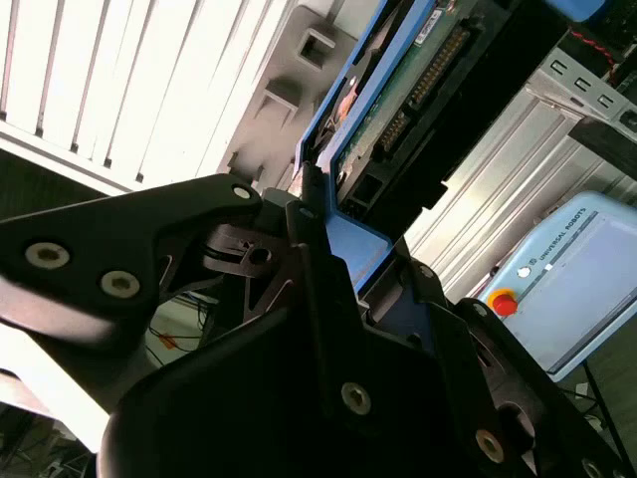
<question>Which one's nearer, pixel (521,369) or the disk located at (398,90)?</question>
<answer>pixel (521,369)</answer>
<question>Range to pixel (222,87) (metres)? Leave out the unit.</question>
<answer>0.423</answer>
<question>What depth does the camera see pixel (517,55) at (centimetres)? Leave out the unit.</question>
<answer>10.5</answer>
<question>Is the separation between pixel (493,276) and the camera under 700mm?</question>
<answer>yes</answer>
